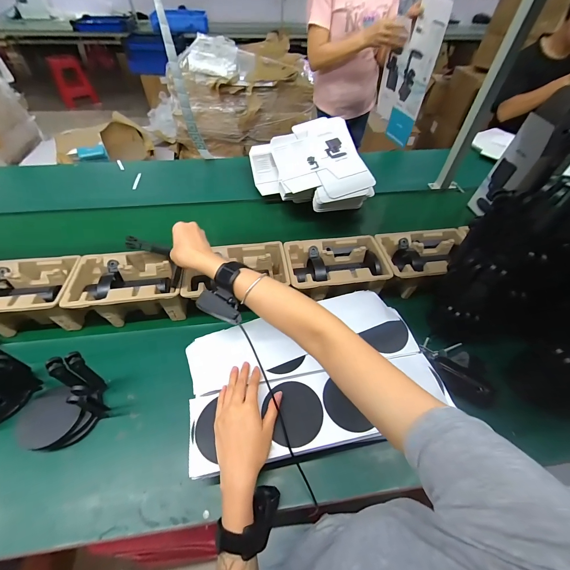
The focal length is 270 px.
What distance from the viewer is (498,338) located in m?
0.495

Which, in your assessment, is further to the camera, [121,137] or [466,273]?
[121,137]

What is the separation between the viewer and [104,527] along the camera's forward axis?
0.401 meters

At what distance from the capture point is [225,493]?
1.154 feet

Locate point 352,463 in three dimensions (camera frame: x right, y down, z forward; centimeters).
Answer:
(14.5, 38.5, 58.7)

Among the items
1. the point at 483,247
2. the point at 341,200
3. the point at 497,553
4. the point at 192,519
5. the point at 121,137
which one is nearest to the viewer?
the point at 497,553

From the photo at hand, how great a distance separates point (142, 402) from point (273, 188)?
28.44 inches

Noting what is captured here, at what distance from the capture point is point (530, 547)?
0.534 ft

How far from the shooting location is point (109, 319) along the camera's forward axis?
0.594 metres

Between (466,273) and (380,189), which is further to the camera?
(380,189)

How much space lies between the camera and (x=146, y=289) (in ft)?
1.834

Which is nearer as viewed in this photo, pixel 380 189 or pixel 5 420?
pixel 5 420

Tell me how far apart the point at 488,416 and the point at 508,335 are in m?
0.182

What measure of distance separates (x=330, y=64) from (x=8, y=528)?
5.420 ft

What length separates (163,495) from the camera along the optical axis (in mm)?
424

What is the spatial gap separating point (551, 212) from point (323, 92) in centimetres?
125.4

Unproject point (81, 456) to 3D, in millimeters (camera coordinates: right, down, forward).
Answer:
(-342, 289, 457)

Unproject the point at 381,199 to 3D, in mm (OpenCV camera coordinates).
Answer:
(531, -468, 1497)

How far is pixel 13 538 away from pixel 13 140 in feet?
8.714

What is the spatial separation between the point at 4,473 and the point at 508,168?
4.214 ft

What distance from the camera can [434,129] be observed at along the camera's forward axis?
7.560 ft

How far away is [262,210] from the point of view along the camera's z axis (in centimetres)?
97.0

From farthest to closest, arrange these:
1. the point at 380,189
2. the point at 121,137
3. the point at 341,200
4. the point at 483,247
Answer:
the point at 121,137 > the point at 380,189 > the point at 341,200 > the point at 483,247
